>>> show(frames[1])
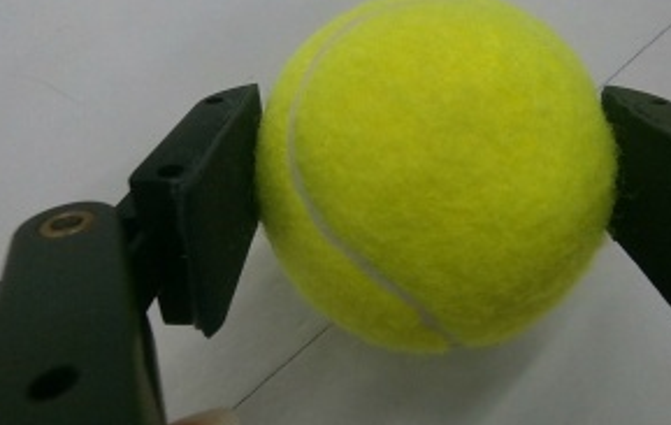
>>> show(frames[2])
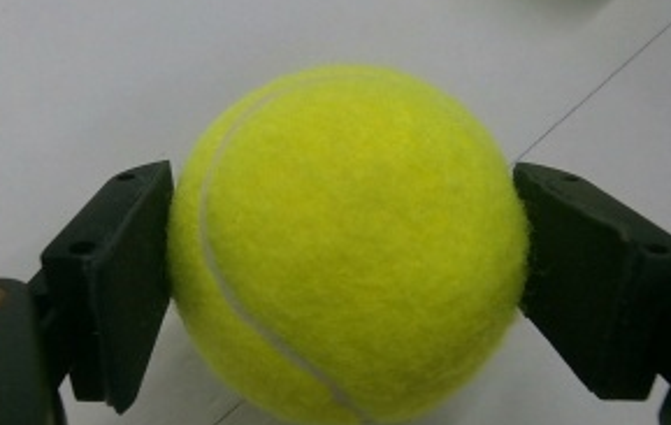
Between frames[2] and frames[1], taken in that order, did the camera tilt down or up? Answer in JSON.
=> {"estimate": "down"}
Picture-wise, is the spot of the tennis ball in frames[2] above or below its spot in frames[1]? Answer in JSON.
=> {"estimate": "below"}
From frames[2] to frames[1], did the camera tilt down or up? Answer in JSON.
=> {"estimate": "down"}
